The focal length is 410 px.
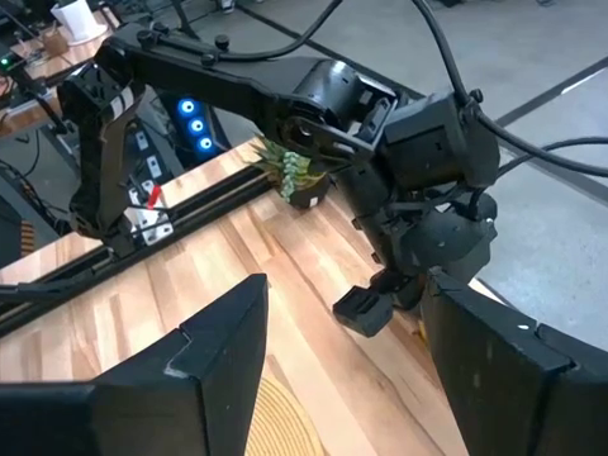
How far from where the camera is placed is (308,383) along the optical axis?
1.619 feet

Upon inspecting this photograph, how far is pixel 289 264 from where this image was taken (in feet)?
2.07

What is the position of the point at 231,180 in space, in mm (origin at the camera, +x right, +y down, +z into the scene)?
(-137, -90, 785)

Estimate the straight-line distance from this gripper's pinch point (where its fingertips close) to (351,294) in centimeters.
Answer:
28.1

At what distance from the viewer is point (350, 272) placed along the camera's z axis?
1.931 feet

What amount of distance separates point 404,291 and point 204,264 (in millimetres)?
401

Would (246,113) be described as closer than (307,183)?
Yes

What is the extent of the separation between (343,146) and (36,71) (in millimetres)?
1605

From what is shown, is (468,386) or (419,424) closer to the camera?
(468,386)

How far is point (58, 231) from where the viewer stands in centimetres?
167.8

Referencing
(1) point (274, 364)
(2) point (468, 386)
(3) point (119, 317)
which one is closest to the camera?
(2) point (468, 386)

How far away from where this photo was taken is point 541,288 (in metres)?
1.38

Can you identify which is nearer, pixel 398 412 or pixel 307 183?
pixel 398 412

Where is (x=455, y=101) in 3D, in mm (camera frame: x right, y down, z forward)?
(107, -89, 287)

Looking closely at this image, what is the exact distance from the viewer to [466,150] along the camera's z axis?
28.4cm

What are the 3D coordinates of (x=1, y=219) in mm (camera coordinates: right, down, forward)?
(-1711, -47, 2359)

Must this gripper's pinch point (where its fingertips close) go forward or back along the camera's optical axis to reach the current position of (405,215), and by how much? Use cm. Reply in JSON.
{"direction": "forward", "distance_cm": 23.8}

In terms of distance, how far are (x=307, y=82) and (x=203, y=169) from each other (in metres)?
0.58

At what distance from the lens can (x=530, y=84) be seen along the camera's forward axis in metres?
2.18

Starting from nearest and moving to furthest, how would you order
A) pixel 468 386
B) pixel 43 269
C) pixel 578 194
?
pixel 468 386, pixel 43 269, pixel 578 194

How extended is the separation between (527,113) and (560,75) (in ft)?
1.29

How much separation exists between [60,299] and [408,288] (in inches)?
23.62

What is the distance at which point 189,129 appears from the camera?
2.24 m

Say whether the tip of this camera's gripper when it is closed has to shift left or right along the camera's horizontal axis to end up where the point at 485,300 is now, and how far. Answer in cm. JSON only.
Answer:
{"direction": "right", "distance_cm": 2.5}

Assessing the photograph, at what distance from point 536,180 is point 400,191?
1661 millimetres

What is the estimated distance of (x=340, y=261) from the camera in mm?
608

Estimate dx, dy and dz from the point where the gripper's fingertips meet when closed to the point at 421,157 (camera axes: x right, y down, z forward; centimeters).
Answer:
(7.4, -6.9, 19.3)
